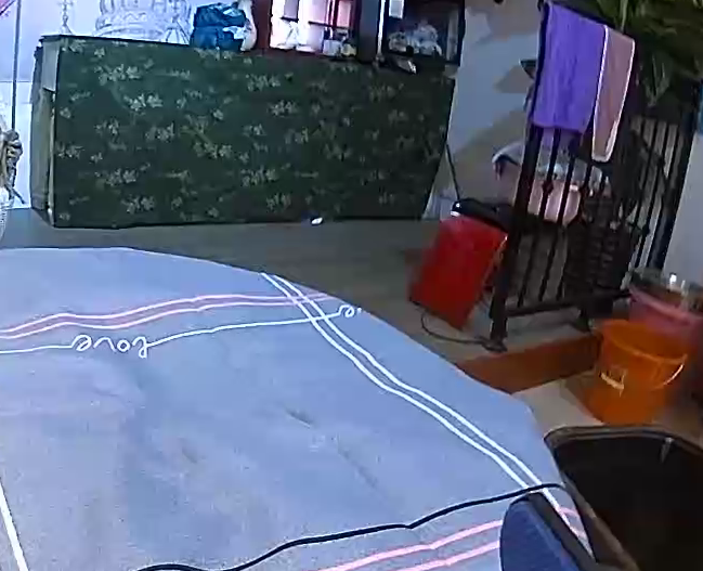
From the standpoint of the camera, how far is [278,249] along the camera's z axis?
2.490m

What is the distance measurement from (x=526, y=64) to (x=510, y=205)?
81.1cm

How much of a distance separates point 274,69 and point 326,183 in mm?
568

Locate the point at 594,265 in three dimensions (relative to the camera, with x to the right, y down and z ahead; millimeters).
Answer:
(870, -75, 2267)

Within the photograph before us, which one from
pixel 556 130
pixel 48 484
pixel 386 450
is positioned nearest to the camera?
pixel 48 484

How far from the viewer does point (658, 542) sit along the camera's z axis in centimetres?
58.1

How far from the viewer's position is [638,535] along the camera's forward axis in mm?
598

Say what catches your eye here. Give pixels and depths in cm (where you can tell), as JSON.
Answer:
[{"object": "blue quilt", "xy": [190, 454], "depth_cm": 38.0}, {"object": "black cable", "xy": [345, 535]}]

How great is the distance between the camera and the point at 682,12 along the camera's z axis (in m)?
2.118

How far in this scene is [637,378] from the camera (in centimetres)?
180.8

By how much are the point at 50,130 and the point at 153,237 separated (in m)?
0.574

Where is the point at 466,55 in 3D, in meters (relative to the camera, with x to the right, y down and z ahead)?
(0.605, -1.147, 3.187)

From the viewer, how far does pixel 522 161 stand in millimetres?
1735

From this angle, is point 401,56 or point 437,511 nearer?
point 437,511

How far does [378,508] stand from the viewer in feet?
1.158

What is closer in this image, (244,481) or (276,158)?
(244,481)

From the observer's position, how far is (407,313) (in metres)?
2.087

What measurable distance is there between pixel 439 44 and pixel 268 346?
9.888ft
